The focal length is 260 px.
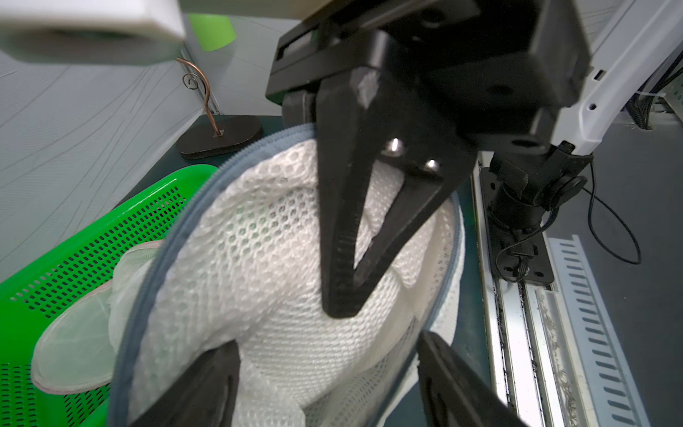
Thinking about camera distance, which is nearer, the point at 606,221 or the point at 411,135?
the point at 411,135

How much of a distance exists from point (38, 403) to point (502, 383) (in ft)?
1.823

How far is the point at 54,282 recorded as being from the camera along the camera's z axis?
0.349 meters

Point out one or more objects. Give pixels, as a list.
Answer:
- mesh [252,257]

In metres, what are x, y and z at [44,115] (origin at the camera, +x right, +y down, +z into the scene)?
(-0.529, -0.163, 0.419)

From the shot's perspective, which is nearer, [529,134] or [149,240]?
[529,134]

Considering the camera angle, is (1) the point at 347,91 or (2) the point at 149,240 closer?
(1) the point at 347,91

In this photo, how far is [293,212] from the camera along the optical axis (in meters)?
0.083

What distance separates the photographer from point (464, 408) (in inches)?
2.73

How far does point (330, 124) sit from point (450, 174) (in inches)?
2.00

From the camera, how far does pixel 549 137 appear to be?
0.270 feet

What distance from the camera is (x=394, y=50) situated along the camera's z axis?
6.8 cm

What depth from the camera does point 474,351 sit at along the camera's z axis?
320 mm

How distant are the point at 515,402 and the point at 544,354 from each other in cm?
6.4

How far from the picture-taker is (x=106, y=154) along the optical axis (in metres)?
0.522

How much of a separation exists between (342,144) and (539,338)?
37.3cm

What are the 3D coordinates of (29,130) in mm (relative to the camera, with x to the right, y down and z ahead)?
(-537, -133, 404)

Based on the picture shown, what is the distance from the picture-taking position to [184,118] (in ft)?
2.304
